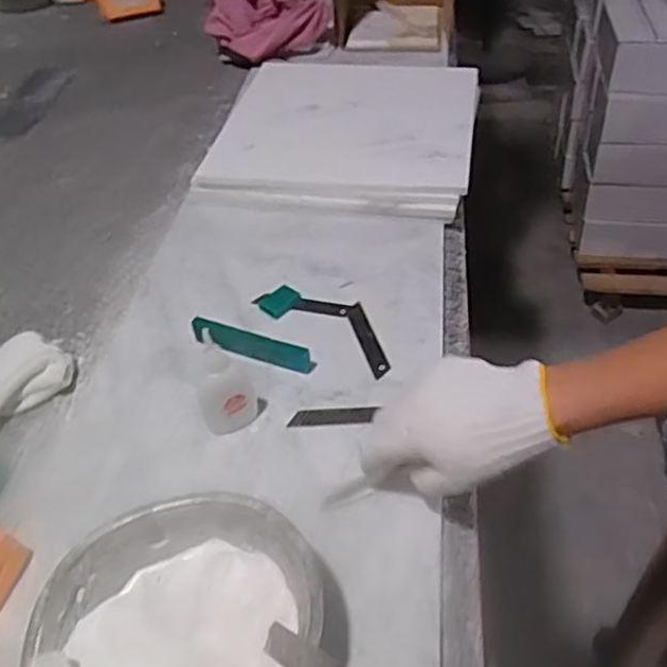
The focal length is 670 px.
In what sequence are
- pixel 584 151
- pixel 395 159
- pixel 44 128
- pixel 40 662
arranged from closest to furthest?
pixel 40 662 → pixel 395 159 → pixel 44 128 → pixel 584 151

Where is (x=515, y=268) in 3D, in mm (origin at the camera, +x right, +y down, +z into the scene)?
(529, -185, 1895)

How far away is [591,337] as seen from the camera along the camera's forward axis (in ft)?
5.448

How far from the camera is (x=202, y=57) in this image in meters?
1.086

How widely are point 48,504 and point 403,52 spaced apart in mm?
847

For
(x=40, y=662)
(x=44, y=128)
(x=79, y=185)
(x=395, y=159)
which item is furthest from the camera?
(x=44, y=128)

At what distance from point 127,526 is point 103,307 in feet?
0.987

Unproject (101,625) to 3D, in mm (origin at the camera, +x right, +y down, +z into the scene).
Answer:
(-139, 178, 422)

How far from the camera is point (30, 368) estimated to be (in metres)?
0.615

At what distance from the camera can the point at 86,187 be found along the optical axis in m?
0.869

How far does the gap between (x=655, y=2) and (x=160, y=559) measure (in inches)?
66.93

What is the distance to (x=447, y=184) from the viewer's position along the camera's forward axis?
725mm

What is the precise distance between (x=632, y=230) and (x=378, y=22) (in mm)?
903

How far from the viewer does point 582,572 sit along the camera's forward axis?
120.9 centimetres

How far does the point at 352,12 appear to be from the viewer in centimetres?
121.1

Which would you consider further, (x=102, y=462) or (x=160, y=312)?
(x=160, y=312)

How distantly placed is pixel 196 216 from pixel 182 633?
0.471 m

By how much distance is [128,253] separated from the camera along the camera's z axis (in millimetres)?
747

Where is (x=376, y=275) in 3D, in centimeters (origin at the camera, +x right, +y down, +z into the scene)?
(4.7, -5.7, 68.0)

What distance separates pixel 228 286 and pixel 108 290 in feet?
0.408

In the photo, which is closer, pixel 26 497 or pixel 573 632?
pixel 26 497

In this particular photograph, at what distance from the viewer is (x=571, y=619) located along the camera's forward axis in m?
1.170

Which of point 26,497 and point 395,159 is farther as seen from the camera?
point 395,159
